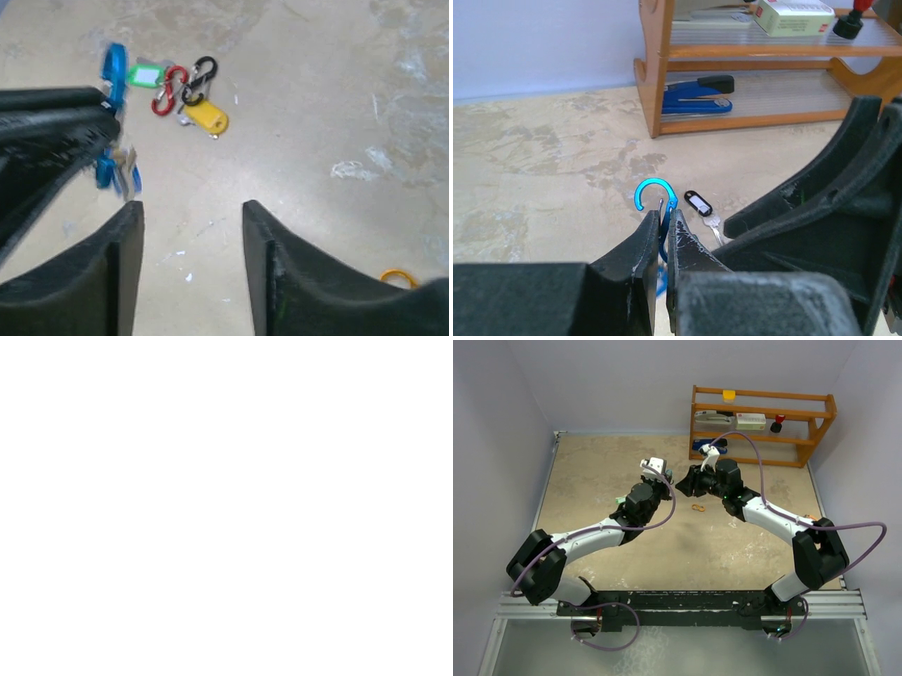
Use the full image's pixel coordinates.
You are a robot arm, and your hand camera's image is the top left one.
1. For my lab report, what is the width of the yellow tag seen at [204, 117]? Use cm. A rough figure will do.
2 cm
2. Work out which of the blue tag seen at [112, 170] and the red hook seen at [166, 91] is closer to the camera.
the blue tag
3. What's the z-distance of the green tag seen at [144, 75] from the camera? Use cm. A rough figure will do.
42 cm
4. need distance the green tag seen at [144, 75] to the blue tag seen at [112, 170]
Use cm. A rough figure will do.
29 cm
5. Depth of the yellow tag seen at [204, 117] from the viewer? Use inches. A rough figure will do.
14 in
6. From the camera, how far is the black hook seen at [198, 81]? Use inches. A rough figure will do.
15 in
